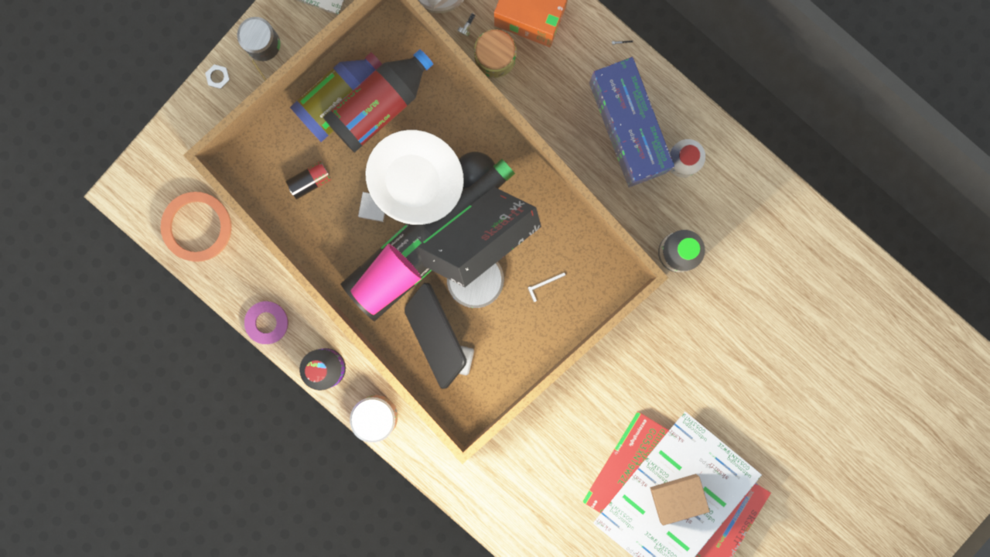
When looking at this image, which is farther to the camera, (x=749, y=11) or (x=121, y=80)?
(x=121, y=80)

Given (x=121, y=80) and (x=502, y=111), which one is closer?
(x=502, y=111)

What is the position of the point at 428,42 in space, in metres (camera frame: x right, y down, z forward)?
(-0.101, -0.354, 3.984)

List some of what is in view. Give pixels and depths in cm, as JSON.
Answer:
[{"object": "box", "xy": [630, 122], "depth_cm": 379.1}, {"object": "cube", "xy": [370, 209], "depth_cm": 394.3}]

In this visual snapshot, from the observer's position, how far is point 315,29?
3987mm

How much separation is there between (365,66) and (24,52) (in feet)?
3.202

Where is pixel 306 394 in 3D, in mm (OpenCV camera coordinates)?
(-331, 205, 4657)

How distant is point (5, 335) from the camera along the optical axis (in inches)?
183.40

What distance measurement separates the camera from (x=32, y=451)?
4656 millimetres

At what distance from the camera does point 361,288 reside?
3827 millimetres

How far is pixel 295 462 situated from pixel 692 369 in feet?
3.129

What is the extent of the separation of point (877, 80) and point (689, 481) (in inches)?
25.21

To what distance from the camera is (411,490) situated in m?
4.655

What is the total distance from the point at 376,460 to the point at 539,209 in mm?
844

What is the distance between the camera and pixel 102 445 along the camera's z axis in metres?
4.656

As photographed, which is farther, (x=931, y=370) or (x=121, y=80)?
(x=121, y=80)

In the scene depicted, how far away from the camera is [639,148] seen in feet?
12.435

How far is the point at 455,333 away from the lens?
397.8cm
